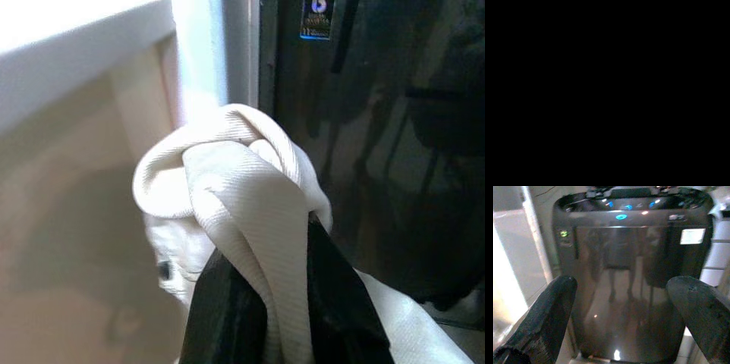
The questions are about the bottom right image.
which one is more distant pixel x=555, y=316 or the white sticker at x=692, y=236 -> The white sticker at x=692, y=236 is further away.
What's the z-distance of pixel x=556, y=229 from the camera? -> Pixel x=556, y=229 sits about 52.6 cm away.
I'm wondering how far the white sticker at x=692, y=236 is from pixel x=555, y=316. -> Best guess: 48.6 cm.
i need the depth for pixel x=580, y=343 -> Approximately 82.3 cm.
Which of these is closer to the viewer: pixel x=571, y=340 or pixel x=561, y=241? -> Pretty sure it's pixel x=561, y=241.
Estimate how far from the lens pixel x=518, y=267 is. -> 48.3 cm or so.
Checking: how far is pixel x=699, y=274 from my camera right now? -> Looks like 50.3 cm.
